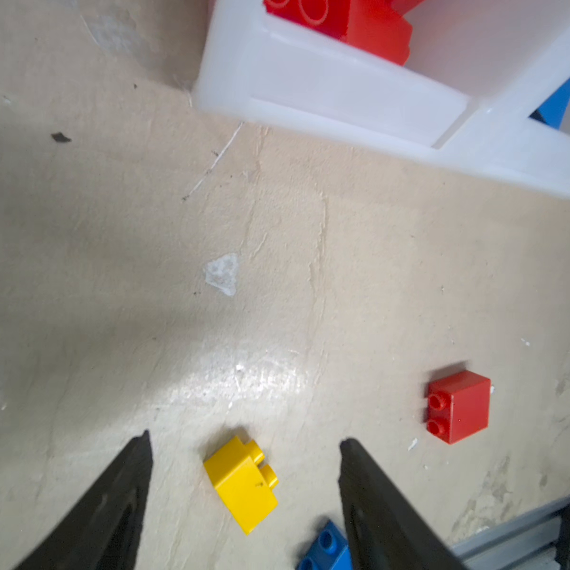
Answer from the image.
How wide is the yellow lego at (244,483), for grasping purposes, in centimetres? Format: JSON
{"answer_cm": 2.6}
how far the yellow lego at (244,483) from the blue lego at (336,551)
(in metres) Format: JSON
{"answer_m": 0.076}
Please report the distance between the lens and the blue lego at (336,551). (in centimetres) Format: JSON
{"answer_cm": 16.7}
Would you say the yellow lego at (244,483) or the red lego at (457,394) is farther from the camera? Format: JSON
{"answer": "red lego"}
